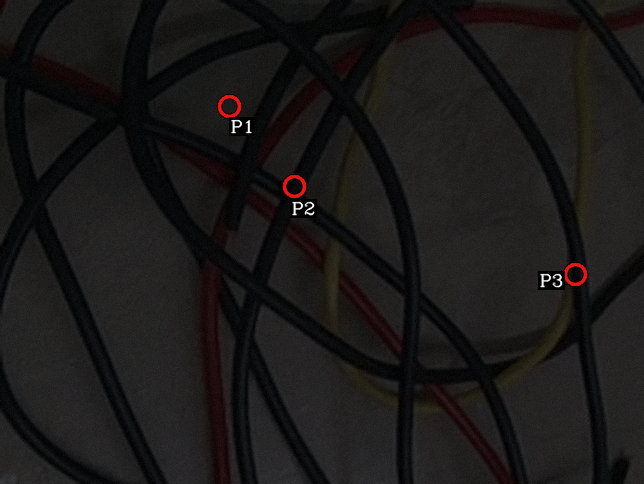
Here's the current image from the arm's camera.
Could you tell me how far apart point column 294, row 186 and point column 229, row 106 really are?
approx. 22 mm

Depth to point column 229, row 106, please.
approx. 188 mm

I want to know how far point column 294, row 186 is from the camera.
approx. 179 mm

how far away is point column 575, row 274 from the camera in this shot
approx. 199 mm

